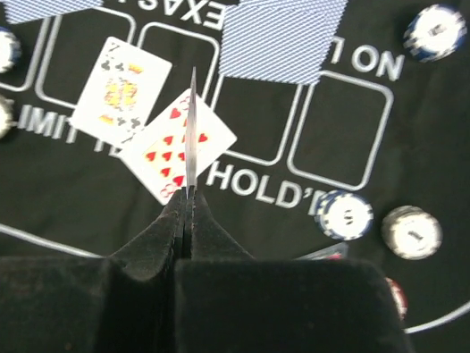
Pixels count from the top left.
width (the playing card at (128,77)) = 6.2 cm.
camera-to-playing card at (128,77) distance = 31.4 cm.
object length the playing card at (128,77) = 8.8 cm.
